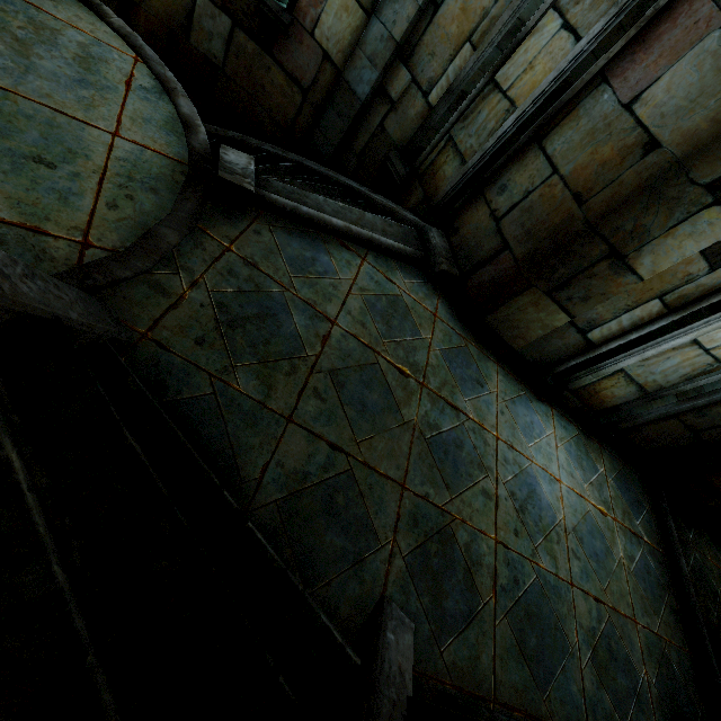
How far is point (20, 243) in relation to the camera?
6.04ft

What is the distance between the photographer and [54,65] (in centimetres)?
245

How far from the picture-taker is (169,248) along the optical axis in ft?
7.51

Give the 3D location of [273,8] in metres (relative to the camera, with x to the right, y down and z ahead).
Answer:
(-1.12, -4.53, 4.64)

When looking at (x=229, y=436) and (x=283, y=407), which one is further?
(x=283, y=407)

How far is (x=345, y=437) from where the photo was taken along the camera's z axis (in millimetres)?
2428

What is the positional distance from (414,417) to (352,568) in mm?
1205

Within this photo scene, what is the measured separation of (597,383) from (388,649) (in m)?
3.51

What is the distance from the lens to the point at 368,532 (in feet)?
7.27

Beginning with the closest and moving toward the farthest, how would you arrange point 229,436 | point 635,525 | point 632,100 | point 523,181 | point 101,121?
point 229,436, point 101,121, point 632,100, point 523,181, point 635,525

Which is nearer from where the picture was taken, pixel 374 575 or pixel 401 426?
pixel 374 575

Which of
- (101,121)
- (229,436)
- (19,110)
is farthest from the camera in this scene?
(101,121)

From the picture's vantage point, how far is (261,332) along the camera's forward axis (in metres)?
2.43

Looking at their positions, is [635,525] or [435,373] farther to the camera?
[635,525]

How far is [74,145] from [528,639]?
4.46 metres

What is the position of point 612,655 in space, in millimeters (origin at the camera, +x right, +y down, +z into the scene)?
(2058, 2408, 2947)

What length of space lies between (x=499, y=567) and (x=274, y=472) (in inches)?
74.2

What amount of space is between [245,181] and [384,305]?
4.93ft

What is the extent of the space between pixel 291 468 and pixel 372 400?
0.84 m

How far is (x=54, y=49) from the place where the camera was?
2.51 m

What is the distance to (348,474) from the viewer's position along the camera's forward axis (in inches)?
91.1

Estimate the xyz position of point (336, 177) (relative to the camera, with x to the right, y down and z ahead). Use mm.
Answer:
(-342, -2585, 5090)

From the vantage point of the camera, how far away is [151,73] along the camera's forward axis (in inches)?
116
